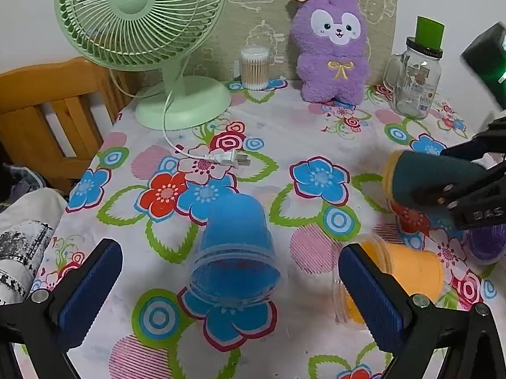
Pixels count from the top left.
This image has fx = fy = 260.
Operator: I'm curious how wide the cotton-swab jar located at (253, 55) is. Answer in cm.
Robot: About 5.3 cm.
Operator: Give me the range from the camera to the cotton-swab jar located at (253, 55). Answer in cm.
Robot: Depth: 44.1 cm.
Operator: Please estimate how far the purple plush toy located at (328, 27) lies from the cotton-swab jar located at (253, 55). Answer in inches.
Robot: Roughly 5.8 in in a straight line.
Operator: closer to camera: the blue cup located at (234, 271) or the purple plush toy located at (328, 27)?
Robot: The blue cup is in front.
